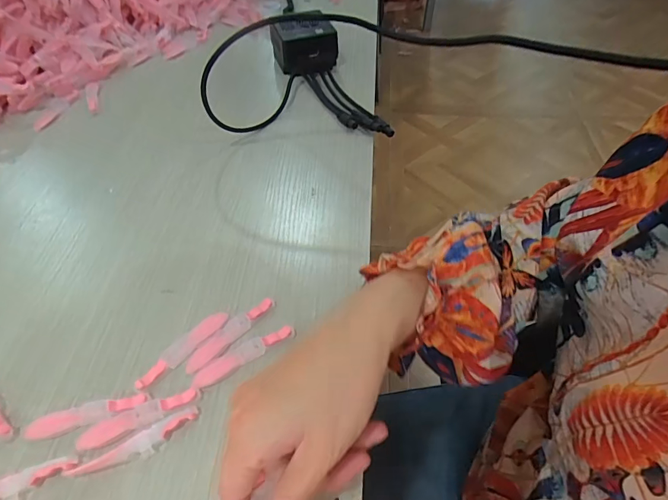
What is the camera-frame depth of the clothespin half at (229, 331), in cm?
31.8
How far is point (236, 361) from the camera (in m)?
0.304
